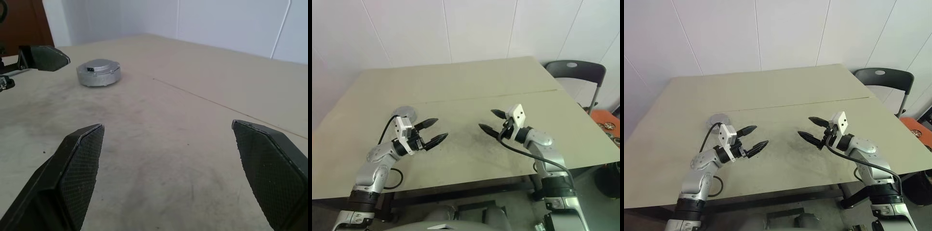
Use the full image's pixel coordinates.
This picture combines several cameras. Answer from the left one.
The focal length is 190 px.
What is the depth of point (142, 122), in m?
0.294
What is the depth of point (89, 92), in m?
0.387
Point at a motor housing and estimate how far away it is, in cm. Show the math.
Location: (98, 73)
Edge pixels: (78, 74), (120, 70)
Span in pixels = sqrt((120 - 78)^2 + (74 - 70)^2) = 42 px
Actual span ≈ 8.9 cm
Distance from the camera = focal length * actual span / span in pixels = 190 * 8.9 / 42 = 40.3 cm
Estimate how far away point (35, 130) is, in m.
0.276
